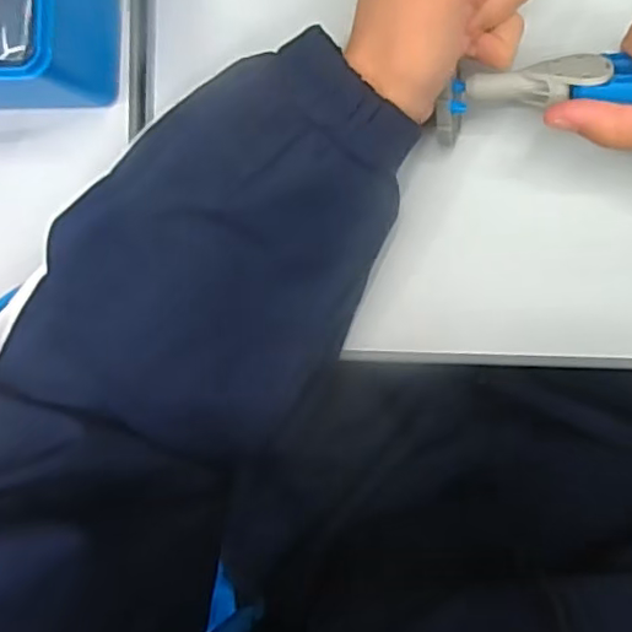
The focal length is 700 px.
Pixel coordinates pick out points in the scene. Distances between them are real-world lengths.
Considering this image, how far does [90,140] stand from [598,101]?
0.237 metres

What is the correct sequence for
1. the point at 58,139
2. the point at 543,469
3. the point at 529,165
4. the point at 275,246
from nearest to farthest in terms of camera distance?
1. the point at 275,246
2. the point at 529,165
3. the point at 58,139
4. the point at 543,469

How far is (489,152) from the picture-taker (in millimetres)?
313

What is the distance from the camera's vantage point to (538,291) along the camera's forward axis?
323 millimetres

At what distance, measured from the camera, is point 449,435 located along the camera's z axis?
1.487ft

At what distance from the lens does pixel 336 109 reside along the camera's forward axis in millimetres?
258

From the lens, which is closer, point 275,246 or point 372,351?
point 275,246

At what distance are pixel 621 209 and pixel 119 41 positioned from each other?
255 mm

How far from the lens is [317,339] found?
30.5 centimetres

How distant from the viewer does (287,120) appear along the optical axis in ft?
0.866

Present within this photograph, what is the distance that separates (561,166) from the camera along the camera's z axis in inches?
12.20

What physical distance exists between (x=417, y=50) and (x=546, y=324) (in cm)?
14.8

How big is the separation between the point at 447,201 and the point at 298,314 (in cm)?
8.9

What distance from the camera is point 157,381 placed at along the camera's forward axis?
298 millimetres

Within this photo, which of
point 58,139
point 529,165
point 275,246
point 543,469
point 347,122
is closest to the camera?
point 347,122

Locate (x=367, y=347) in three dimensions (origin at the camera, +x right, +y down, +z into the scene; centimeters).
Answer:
(2.5, 1.4, 32.9)

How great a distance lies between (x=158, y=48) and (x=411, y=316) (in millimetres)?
181

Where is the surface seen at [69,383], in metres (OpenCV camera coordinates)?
(-0.096, 0.025, 0.286)

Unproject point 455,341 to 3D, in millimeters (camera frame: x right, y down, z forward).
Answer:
(67, 11, 329)

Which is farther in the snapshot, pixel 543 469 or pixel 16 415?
pixel 543 469

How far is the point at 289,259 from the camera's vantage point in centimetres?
28.5

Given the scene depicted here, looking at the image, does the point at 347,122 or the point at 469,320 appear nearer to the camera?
the point at 347,122

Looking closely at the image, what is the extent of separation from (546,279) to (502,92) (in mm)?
91
